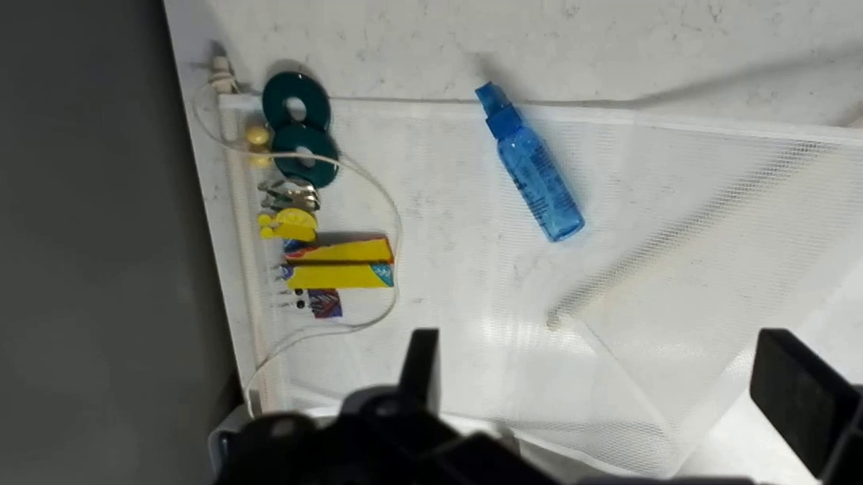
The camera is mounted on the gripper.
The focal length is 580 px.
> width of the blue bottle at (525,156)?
3.2 cm
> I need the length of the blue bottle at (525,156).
12.5 cm
